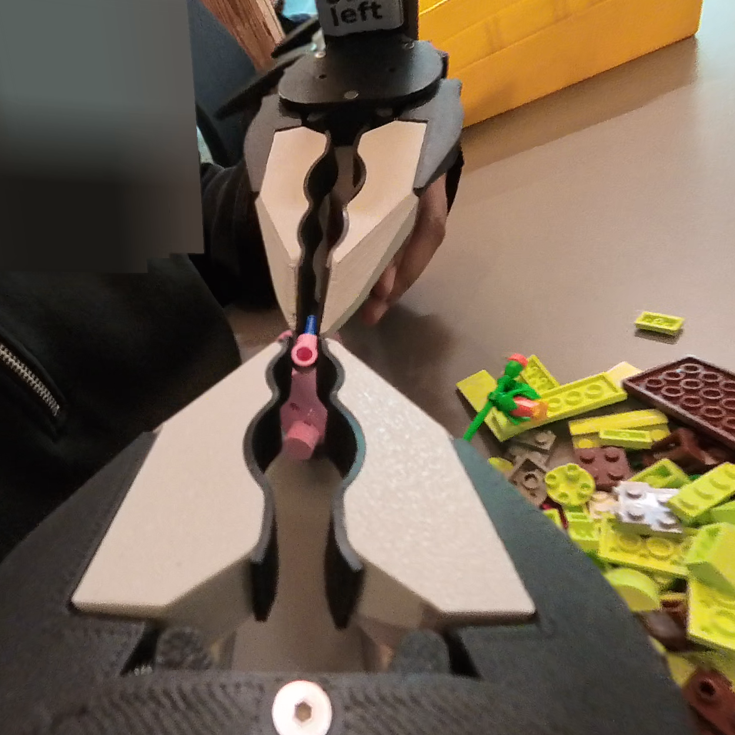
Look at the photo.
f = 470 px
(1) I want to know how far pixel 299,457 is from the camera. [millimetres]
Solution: 233 millimetres
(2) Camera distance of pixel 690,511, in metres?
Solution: 0.156 metres
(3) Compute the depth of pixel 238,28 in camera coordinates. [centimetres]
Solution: 164.5 centimetres
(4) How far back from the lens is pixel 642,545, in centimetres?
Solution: 16.3 centimetres
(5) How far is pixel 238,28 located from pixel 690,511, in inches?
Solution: 78.8 inches
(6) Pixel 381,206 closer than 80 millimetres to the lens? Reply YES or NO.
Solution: NO
